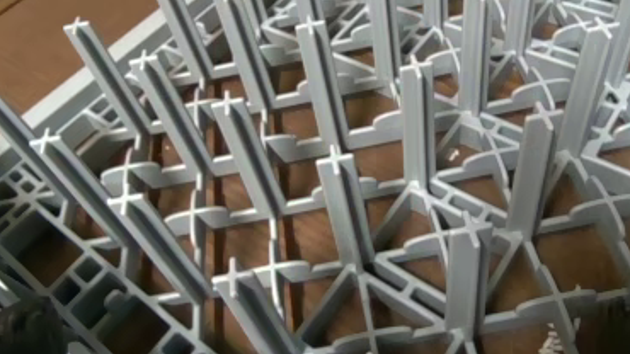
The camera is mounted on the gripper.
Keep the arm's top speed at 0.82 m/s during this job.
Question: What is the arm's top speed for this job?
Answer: 0.82 m/s

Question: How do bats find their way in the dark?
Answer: Many bats use echolocation, making calls and listening for the echoes.

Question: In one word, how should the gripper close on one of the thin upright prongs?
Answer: Gently

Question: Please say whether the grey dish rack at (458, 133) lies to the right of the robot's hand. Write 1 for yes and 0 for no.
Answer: 1

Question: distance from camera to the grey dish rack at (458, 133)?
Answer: 0.289 metres from the camera.

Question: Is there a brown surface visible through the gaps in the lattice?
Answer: Yes, a brown surface shows through the gaps.

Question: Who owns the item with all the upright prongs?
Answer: The photo can't tell me that.

